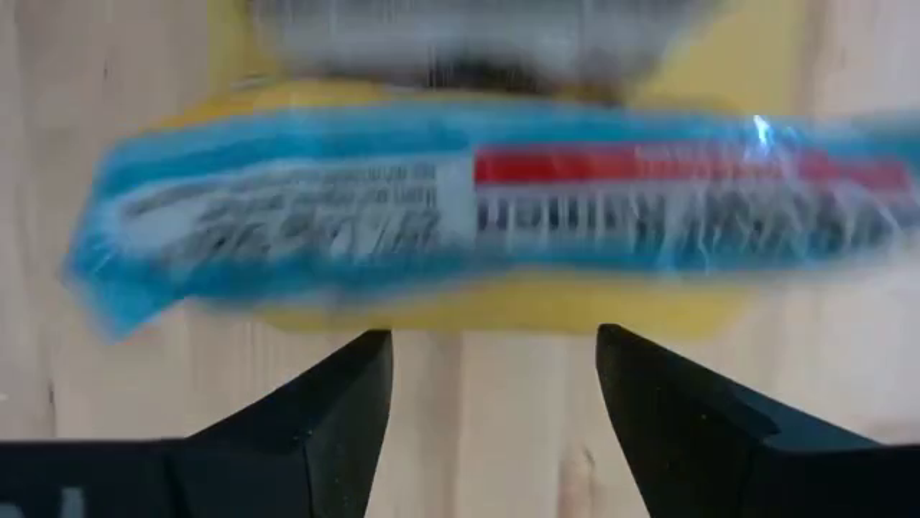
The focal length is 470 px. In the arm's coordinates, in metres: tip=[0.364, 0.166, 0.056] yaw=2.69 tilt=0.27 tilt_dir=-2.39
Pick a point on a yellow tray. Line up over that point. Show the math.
Yellow tray: at (475, 305)
Spot straight below the gripper: (468, 295)
Offset right in the image ~ 0.003 m
Offset up in the image ~ -0.004 m
Image right, in the arm's axes = (cos(yaw), sin(yaw)) = (cos(2.69), sin(2.69)) = (-0.900, 0.436)
Image up, in the arm's axes = (-sin(yaw), cos(yaw)) = (-0.436, -0.900)
Move = offset right * image right + offset up * image up = 0.003 * (-0.900, 0.436) + (-0.004) * (-0.436, -0.900) = (-0.001, 0.005) m
Goal = tip + move = (0.364, 0.166) + (-0.001, 0.005) = (0.363, 0.171) m
Length of the move = sqrt((-0.001)**2 + 0.005**2) = 0.005 m
Lined up before moving (within 0.02 m)? 0.005 < 0.02, so yes
